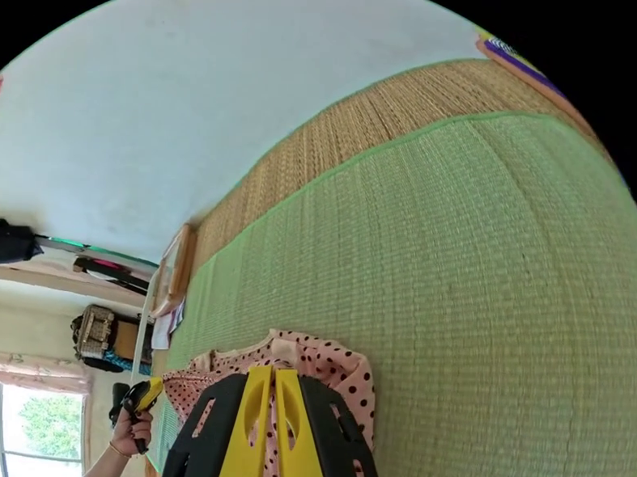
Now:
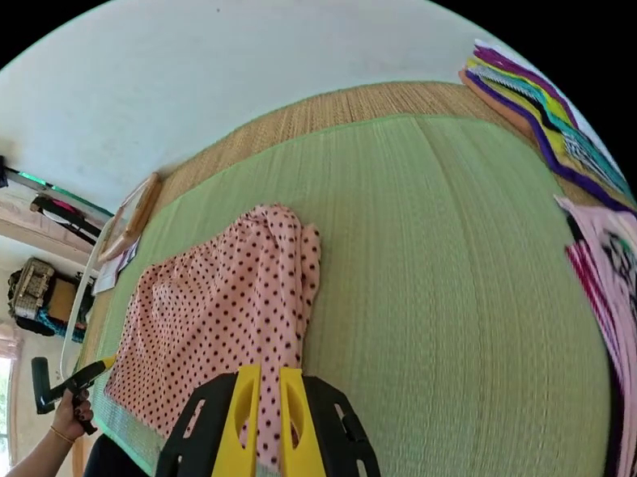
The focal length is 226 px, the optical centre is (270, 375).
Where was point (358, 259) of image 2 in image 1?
[427, 413]
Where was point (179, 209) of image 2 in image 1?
[215, 273]
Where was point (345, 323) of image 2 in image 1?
out of view
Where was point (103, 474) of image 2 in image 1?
out of view
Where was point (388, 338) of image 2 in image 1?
out of view
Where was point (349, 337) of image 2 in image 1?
out of view
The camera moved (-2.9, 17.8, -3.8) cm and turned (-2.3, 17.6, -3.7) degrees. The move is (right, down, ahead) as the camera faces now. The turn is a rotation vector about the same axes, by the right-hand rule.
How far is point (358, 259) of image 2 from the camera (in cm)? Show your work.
In image 1: (427, 413)
Lens distortion: too large to triangulate
Depth ≈ 24.9 cm
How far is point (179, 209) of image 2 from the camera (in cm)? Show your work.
In image 1: (215, 273)
Lens distortion: too large to triangulate
Depth ≈ 54.9 cm
